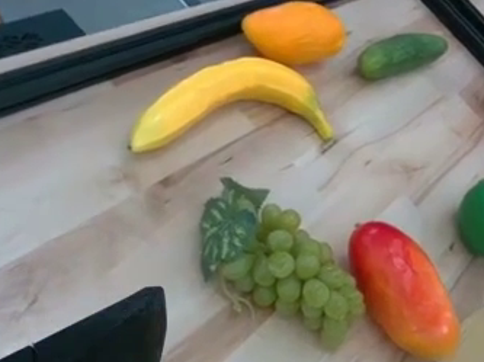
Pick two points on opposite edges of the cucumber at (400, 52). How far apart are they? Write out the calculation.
Physical span: about 4.1 cm
Edges: (395, 35), (407, 70)
Apparent span = sqrt((407 - 395)^2 + (70 - 35)^2) = 37 px
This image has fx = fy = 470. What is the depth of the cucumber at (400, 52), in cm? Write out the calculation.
Depth = focal length * physical span / apparent span = 470 * 4.1 / 37 = 52.1 cm
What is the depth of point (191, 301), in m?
0.326
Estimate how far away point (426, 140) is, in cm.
53.7
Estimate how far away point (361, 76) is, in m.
0.535
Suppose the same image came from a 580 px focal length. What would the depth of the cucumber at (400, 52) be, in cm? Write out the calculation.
Depth = focal length * physical span / apparent span = 580 * 4.1 / 37 = 64.3 cm
